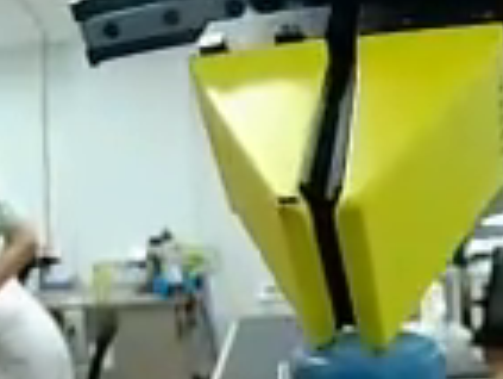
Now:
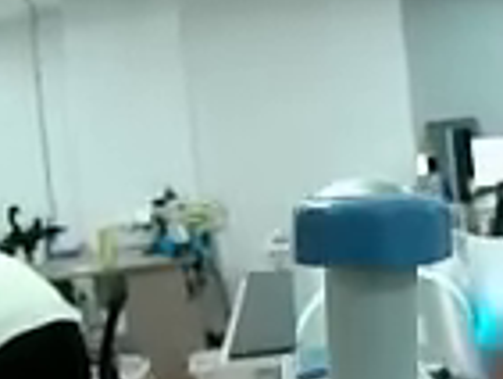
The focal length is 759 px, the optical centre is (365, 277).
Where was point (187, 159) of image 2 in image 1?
[187, 202]
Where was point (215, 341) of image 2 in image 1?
out of view
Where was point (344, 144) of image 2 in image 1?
hidden
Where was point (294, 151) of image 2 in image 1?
hidden
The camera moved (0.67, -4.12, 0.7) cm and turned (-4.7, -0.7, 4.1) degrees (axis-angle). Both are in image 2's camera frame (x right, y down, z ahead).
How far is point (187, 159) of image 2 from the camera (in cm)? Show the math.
Same point in image 1: (187, 202)
Lens distortion: too large to triangulate
Estimated depth ≈ 503.2 cm
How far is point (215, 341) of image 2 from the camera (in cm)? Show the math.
Same point in image 1: out of view, so can't triangulate
Estimated depth ≈ 423.2 cm
